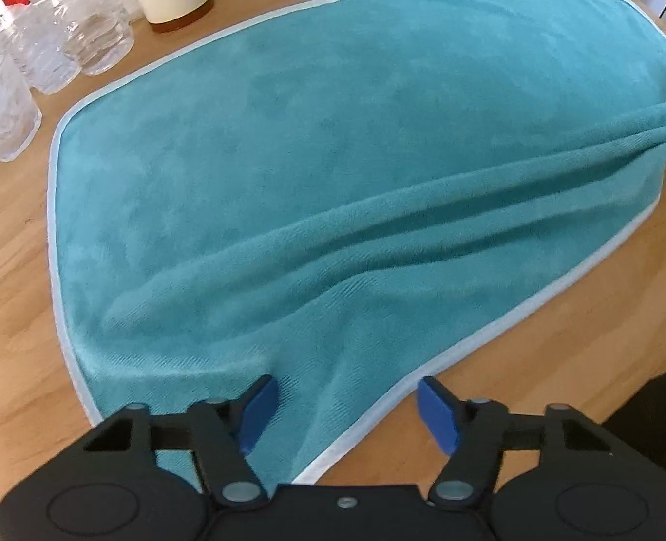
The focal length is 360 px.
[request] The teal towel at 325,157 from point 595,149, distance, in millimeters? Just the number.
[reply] 183
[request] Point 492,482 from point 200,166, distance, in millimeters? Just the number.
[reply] 213
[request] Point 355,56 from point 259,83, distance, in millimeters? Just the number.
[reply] 71
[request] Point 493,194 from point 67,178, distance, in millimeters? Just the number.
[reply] 294
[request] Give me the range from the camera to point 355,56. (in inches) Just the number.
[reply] 9.0
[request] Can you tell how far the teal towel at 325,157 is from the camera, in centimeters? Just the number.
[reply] 20.0
